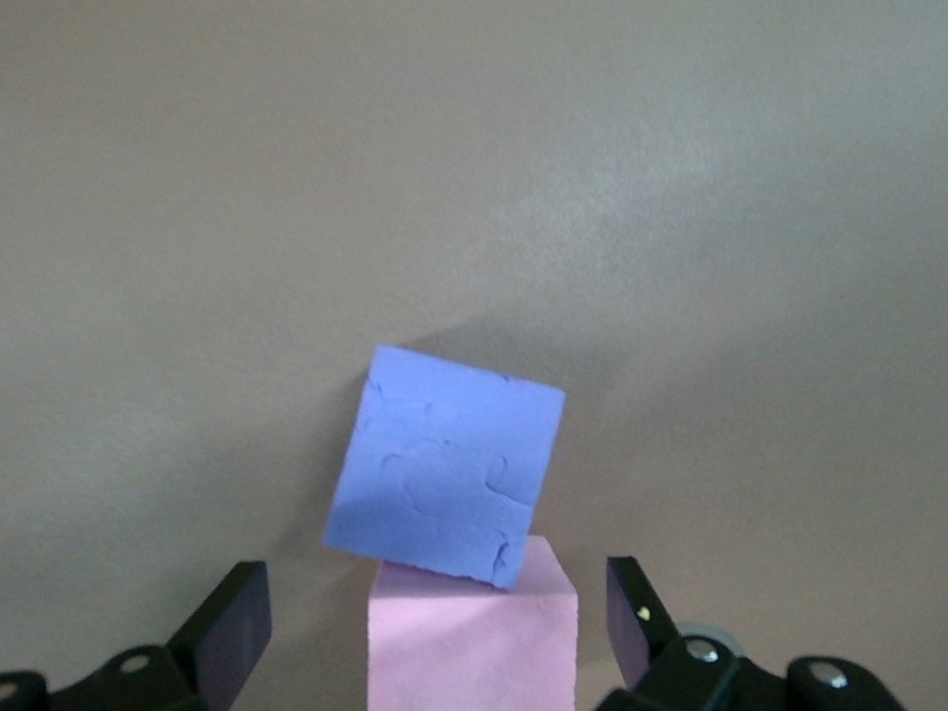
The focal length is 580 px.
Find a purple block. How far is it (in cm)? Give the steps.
Location: (452, 437)
Opposite edges: (418, 566), (470, 367)
Size in the image = sqrt((470 - 418)^2 + (566 - 367)^2) = 206 px
True size: about 6.3 cm
Depth = focal length * true size / size in the image = 580 * 6.3 / 206 = 17.7 cm
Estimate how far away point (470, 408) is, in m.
0.17
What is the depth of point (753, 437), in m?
0.24
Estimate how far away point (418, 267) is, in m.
0.23
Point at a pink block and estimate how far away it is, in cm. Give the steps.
Location: (455, 645)
Opposite edges: (369, 623), (576, 623)
Size in the image = 576 - 369 = 207 px
True size: about 6.5 cm
Depth = focal length * true size / size in the image = 580 * 6.5 / 207 = 18.2 cm
